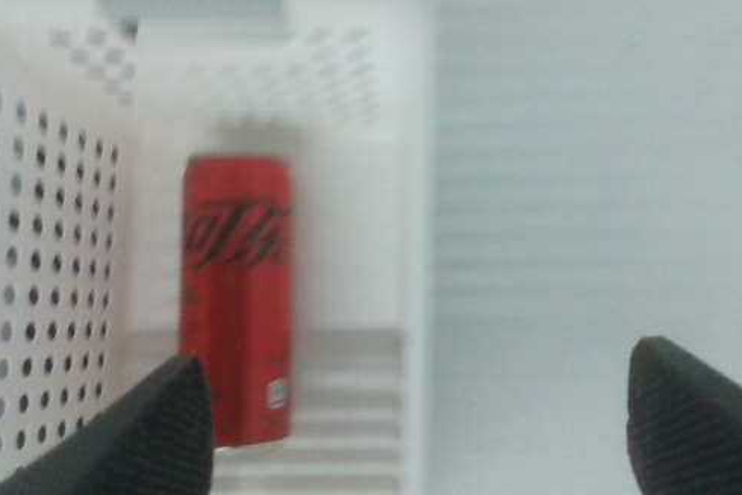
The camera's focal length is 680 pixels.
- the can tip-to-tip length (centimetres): 12.6
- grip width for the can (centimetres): 4.9
